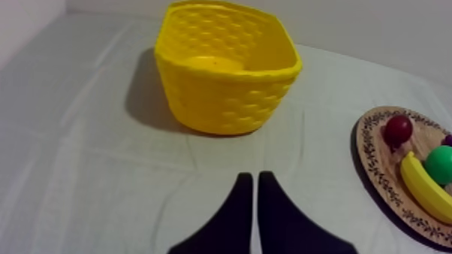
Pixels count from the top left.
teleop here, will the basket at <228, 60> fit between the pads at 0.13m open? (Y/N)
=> N.
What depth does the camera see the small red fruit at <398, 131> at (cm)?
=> Approx. 45.0cm.
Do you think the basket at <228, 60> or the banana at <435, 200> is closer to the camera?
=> The banana.
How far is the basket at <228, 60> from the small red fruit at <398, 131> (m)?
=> Approx. 0.335m.
